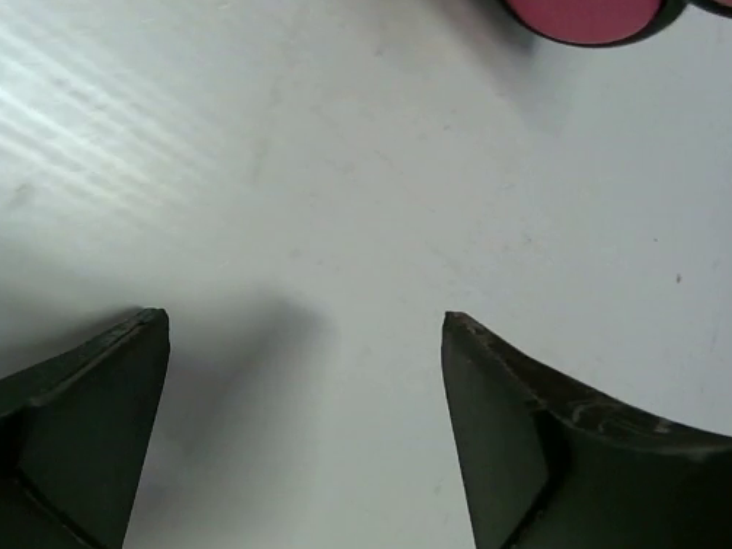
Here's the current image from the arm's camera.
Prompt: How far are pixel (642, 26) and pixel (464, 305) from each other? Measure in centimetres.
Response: They're about 12.0 centimetres apart.

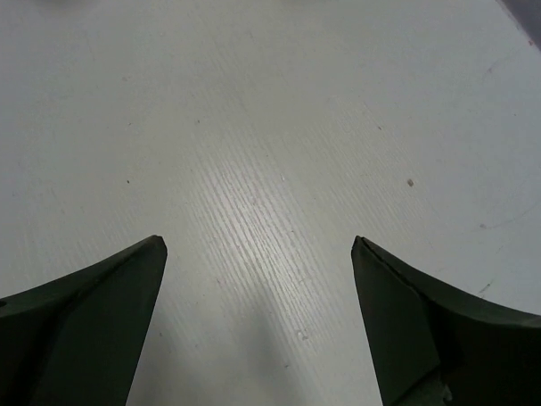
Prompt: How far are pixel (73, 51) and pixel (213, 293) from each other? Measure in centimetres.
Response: They're about 22.9 centimetres apart.

